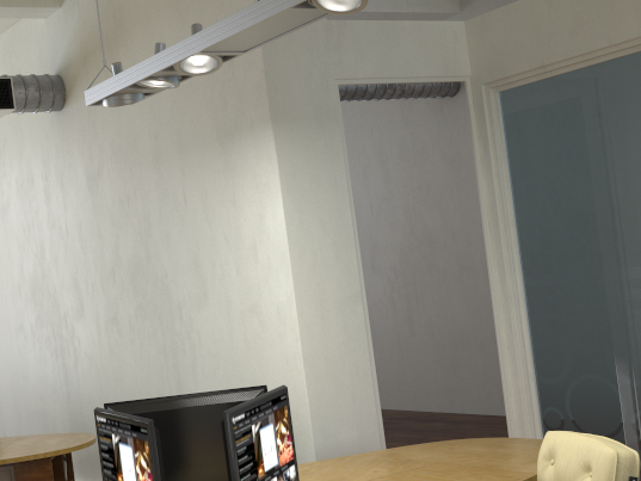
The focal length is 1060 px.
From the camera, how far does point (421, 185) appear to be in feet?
40.8

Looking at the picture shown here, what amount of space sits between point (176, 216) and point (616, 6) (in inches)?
124

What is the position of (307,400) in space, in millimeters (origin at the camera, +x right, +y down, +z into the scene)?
(-86, 1002, 6702)

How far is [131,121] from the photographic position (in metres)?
8.09

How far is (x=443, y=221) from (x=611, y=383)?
5.10 meters

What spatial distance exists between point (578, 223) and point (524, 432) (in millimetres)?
1515

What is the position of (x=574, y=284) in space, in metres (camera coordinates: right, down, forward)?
(1.64, 0.30, 7.45)

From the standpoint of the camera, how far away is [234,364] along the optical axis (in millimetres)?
7290

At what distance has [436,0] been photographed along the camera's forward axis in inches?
457

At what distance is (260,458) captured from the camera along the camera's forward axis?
460cm

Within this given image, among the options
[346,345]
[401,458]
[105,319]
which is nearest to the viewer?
[401,458]

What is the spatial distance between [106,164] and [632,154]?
385 cm

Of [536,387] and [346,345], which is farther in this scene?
[536,387]

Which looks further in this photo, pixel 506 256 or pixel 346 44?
pixel 506 256

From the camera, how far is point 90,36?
27.9 feet

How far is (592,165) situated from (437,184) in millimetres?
5008

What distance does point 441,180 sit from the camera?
40.1 feet

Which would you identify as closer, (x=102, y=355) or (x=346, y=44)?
(x=346, y=44)

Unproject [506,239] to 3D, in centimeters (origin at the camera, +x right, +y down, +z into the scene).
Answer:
(126, 0, 778)

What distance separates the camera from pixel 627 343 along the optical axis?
283 inches

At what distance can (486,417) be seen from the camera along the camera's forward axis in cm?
1183

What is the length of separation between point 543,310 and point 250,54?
269cm

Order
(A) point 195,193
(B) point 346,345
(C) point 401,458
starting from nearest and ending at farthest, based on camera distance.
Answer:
1. (C) point 401,458
2. (B) point 346,345
3. (A) point 195,193
